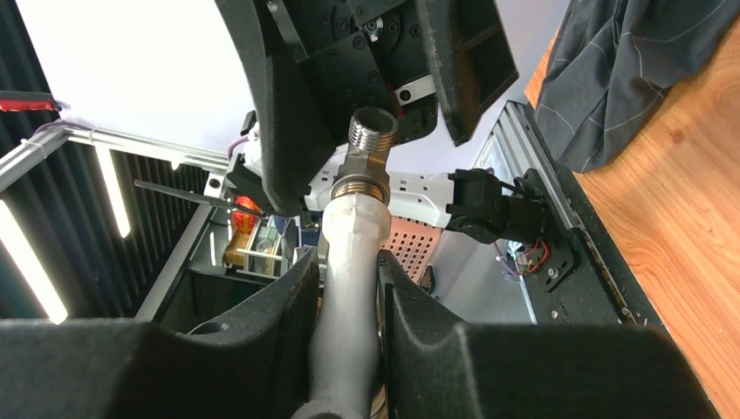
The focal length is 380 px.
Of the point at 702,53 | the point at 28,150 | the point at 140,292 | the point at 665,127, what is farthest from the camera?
the point at 140,292

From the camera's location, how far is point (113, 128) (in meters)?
0.84

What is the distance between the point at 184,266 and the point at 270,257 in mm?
990

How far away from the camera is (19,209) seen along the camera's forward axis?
225.8cm

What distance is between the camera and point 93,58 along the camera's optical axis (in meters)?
0.73

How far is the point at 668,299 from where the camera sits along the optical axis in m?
0.33

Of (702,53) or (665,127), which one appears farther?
(665,127)

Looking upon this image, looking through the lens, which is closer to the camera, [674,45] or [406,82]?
[406,82]

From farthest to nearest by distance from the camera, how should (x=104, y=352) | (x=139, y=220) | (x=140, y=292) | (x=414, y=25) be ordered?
(x=140, y=292) → (x=139, y=220) → (x=414, y=25) → (x=104, y=352)

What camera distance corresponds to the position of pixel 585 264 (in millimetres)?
441

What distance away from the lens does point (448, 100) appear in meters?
0.12

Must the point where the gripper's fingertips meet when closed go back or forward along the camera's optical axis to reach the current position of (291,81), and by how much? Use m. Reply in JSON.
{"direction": "forward", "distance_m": 0.022}

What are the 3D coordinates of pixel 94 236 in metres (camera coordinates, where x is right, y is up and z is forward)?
(-2.183, -0.231, 2.986)

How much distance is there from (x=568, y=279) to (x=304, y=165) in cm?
42.1

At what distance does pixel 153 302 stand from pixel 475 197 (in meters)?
4.39

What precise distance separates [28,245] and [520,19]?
2.93 m

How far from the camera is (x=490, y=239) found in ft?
1.69

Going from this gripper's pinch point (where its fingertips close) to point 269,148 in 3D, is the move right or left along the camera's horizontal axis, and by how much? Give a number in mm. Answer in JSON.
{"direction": "left", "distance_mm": 32}

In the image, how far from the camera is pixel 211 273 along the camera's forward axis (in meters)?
4.42

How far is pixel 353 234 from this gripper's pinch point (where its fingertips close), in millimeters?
20

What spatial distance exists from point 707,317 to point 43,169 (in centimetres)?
310.2

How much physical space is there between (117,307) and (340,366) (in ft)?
14.07

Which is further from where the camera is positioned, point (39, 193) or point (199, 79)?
point (39, 193)

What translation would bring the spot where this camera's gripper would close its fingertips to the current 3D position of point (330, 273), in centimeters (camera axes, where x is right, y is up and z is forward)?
(-0.6, -0.2, -2.6)

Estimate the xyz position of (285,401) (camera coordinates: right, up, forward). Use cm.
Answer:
(-1.7, -4.1, 7.8)

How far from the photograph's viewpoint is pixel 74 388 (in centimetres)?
3.0

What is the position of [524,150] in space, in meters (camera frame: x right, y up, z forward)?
(0.273, 0.098, 0.644)
